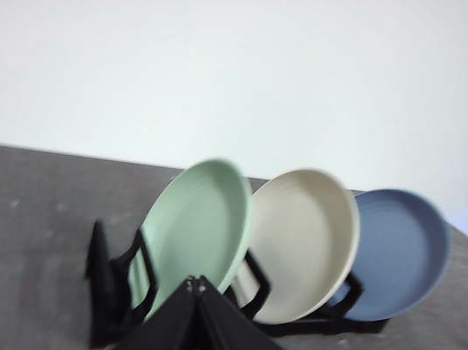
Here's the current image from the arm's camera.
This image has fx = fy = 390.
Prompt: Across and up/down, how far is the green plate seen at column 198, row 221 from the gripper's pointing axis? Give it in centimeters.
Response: To center the green plate seen at column 198, row 221 on the tool axis, the gripper moves 0.2 cm right and 10.9 cm down.

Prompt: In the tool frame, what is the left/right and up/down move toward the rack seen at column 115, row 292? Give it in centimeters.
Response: To center the rack seen at column 115, row 292 on the tool axis, the gripper moves 9.3 cm left and 17.6 cm down.

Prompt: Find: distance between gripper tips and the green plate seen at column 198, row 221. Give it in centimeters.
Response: I estimate 35.2 cm.

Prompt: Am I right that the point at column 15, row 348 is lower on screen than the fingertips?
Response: Yep.

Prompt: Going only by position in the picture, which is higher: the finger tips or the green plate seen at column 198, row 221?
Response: In the picture, the green plate seen at column 198, row 221 appears higher than the finger tips.

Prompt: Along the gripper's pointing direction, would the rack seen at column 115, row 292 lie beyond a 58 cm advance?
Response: Nope.

